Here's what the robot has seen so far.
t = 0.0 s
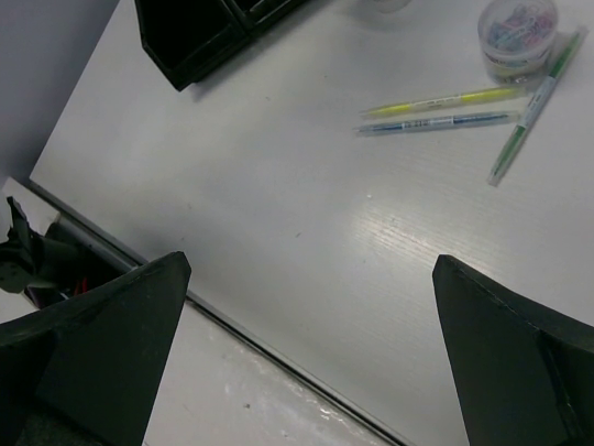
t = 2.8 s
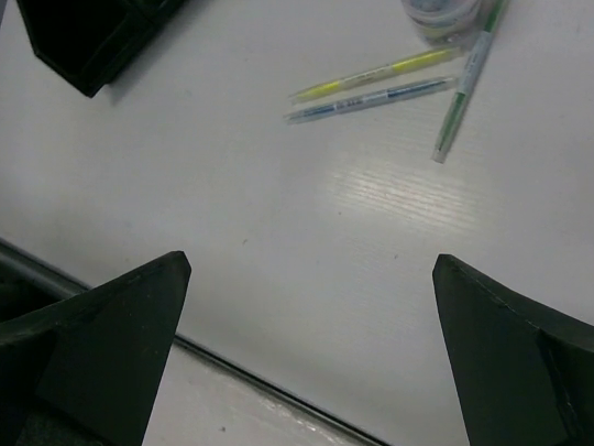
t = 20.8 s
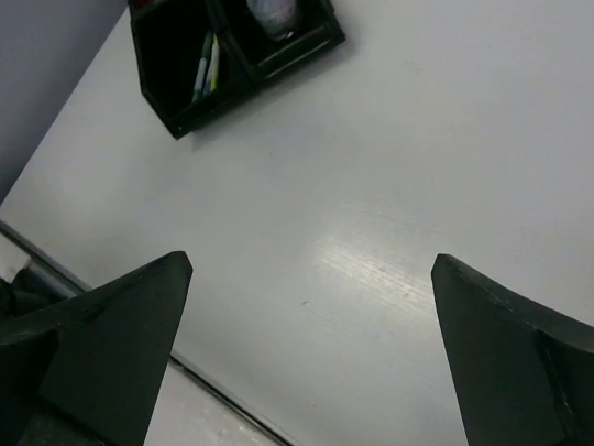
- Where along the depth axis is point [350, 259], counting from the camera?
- I'd estimate 415 mm.
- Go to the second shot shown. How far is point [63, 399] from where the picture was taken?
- Roughly 85 mm from the viewpoint.
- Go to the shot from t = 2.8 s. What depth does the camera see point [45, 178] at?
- It's about 581 mm away.
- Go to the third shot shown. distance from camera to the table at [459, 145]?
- Estimated at 402 mm.
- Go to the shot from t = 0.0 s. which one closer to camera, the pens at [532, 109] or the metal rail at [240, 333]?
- I'd say the pens.
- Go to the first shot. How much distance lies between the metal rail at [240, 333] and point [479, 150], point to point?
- 290 mm
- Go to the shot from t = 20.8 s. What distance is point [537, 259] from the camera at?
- 341 mm from the camera.
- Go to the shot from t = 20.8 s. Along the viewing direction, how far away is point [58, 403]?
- 84 mm.
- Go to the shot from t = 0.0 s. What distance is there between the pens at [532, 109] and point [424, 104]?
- I'd say 96 mm.
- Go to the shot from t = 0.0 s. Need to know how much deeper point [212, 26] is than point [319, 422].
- by 209 mm
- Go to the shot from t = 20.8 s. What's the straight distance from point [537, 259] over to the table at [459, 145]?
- Close to 127 mm.
